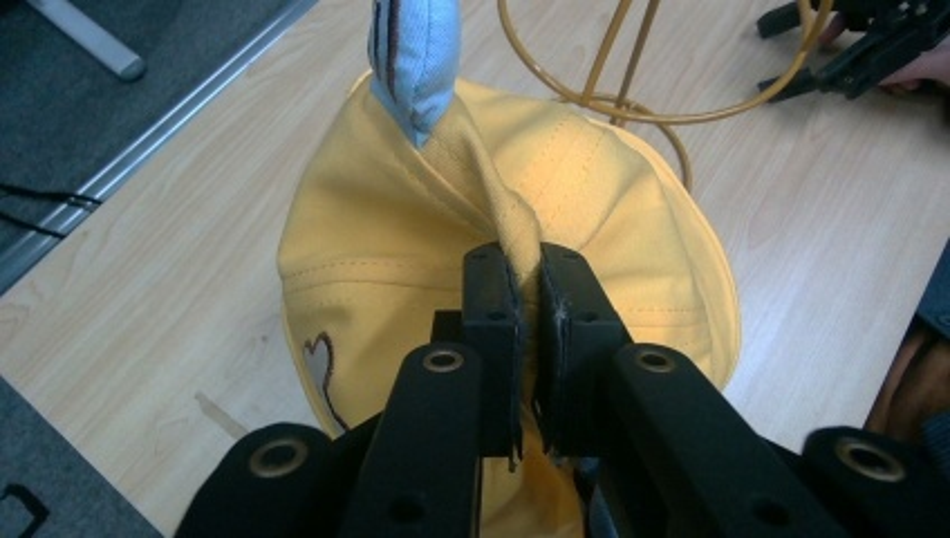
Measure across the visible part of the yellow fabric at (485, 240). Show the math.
Physical size ≈ 14.4 cm
Edge pixels: (278, 266), (700, 214)
Size in the image = sqrt((700 - 278)^2 + (266 - 214)^2) = 425 px
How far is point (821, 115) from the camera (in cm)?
43.6
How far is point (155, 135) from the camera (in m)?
1.16
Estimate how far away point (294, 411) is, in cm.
36.1
